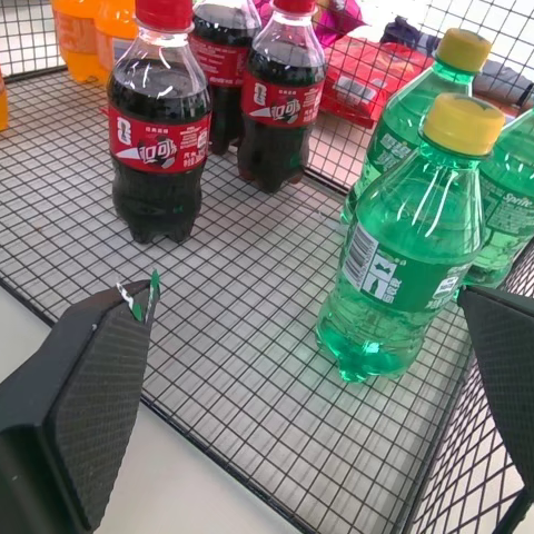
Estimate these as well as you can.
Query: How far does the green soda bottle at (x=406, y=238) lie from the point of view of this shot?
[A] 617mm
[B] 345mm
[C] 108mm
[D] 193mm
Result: [D] 193mm
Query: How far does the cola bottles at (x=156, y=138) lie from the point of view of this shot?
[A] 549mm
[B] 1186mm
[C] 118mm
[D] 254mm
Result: [D] 254mm
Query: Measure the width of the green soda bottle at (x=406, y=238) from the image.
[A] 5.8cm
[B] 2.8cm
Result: [A] 5.8cm
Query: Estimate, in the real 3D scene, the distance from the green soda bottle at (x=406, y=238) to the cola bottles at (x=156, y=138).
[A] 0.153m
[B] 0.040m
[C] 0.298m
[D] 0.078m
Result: [A] 0.153m
